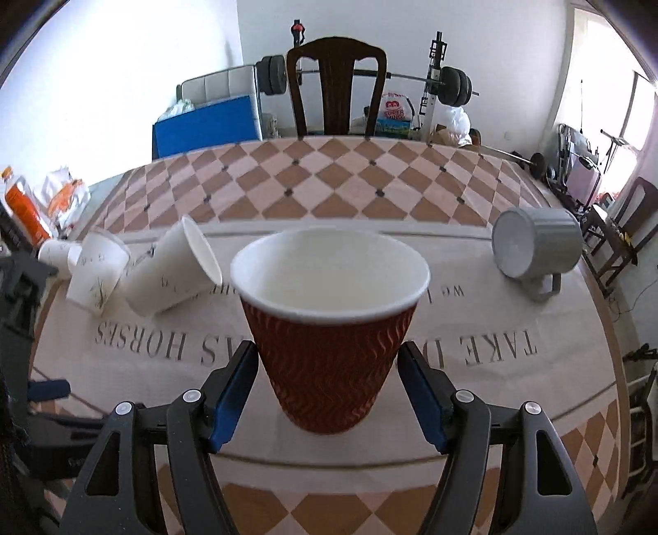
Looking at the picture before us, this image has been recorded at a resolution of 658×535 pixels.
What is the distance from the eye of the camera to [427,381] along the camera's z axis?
8.2 centimetres

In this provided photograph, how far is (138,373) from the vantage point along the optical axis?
0.185 meters

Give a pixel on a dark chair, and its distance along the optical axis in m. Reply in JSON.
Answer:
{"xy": [335, 87], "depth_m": 0.858}

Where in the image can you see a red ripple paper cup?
[329, 325]

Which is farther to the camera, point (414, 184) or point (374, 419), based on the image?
point (414, 184)

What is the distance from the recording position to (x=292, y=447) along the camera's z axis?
0.159m

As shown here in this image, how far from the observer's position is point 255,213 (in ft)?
0.998

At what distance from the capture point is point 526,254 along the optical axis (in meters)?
0.199

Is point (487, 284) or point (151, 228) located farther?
point (151, 228)

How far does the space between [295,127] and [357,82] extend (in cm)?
70.2

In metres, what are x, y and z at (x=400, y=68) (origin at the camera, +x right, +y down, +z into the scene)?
(0.595, -1.718, 1.464)

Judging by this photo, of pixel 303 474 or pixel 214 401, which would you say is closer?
pixel 214 401

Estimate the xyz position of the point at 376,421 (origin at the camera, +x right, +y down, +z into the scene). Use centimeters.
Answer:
(3.8, 10.8, 17.0)

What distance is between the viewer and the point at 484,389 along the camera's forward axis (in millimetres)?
176

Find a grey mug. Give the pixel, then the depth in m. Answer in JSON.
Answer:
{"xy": [535, 247], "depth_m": 0.185}

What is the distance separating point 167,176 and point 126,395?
1.291 ft

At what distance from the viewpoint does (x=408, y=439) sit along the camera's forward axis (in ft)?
0.524

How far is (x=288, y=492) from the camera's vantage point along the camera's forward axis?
0.450 feet

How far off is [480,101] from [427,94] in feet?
2.254

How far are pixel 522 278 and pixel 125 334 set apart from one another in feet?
1.429
